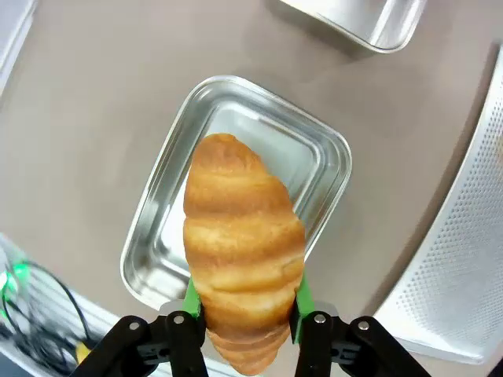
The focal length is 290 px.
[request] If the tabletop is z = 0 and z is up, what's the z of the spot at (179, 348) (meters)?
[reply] 0.177 meters
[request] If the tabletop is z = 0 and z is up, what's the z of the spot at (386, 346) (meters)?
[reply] 0.179 meters
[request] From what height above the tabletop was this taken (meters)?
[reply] 0.247 meters
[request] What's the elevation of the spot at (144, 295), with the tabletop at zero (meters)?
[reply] 0.058 meters
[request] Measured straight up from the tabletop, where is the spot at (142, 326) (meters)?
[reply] 0.169 meters
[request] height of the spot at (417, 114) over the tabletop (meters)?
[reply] 0.000 meters
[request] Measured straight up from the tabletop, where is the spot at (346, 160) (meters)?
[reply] 0.057 meters
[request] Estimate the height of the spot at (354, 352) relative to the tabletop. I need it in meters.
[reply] 0.172 meters
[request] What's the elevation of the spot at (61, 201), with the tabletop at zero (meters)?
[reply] 0.000 meters
